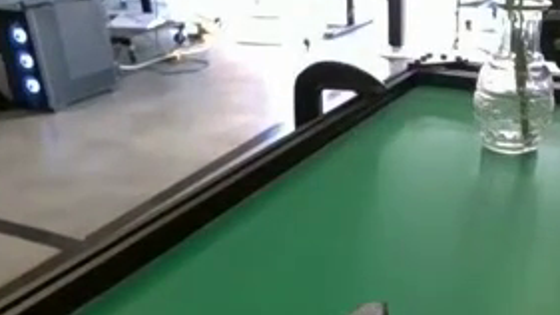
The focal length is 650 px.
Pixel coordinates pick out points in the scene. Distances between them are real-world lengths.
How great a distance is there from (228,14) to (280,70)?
1.19m

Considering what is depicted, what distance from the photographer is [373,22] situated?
4.70m

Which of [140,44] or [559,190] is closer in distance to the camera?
[559,190]

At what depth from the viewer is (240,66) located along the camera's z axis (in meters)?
4.16

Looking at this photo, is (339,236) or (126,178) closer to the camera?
(339,236)

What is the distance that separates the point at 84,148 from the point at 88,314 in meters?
2.78

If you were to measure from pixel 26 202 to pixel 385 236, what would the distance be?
2.38m

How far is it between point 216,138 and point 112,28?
1.54 meters

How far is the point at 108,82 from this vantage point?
12.635ft

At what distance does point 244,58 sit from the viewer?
433.9 cm

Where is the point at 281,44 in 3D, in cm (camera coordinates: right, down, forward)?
(3.8, -75.6, 457.6)

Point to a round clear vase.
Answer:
[515, 76]

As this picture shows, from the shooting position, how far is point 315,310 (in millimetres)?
380

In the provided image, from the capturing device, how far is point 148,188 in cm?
265.2

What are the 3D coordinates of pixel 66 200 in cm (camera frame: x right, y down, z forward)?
(-76.5, 16.8, 261.4)

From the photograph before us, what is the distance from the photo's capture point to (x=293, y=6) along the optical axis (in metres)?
5.15

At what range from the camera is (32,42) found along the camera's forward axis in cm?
344.3

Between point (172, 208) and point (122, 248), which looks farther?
point (172, 208)
